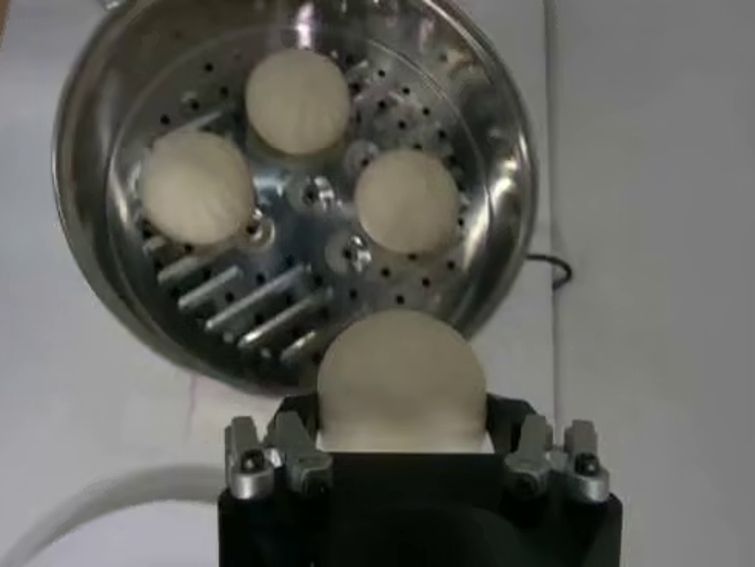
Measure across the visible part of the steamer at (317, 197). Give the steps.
Physical span ≈ 28.8 cm
Opposite edges: (57, 197), (536, 197)
Span in pixels = 536 - 57 = 479 px
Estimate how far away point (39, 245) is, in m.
0.482
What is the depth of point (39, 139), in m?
0.503
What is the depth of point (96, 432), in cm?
45.8
